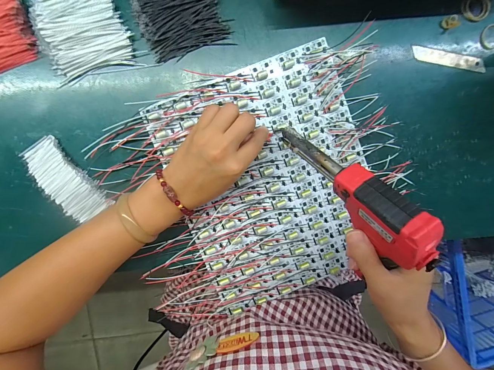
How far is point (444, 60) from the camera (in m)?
0.309
